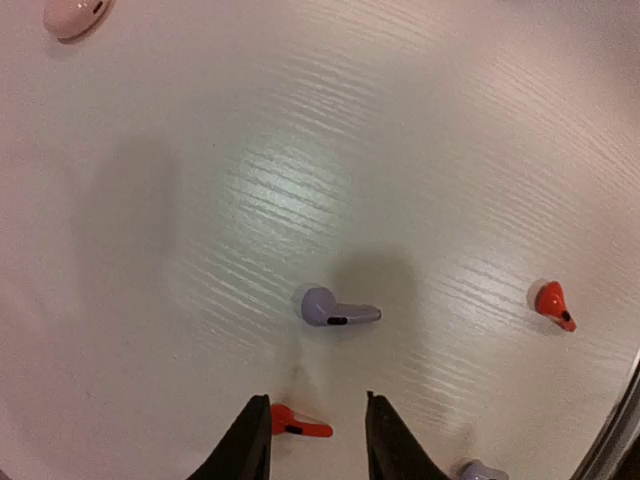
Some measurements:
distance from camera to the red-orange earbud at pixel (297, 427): 13 centimetres
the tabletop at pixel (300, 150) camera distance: 14 centimetres
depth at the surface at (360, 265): 14 centimetres
